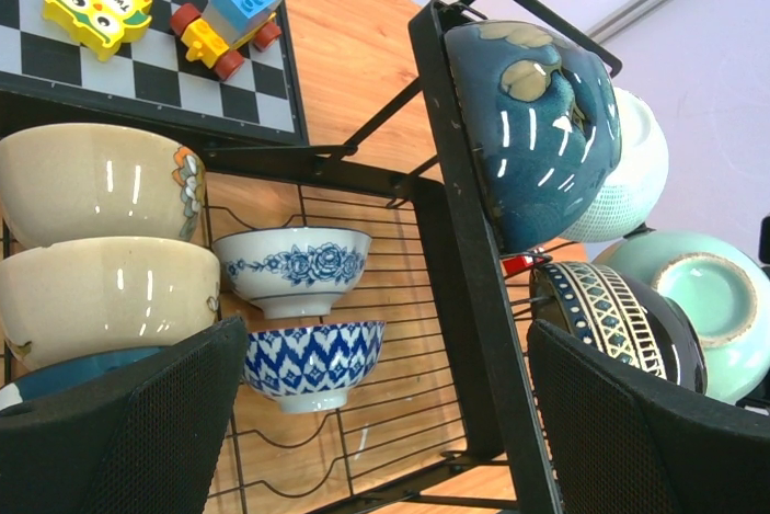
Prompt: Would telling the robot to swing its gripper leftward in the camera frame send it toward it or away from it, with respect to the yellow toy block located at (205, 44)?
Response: toward it

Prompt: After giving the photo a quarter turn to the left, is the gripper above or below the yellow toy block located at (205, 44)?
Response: above

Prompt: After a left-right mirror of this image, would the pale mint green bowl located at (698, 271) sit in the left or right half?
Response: left

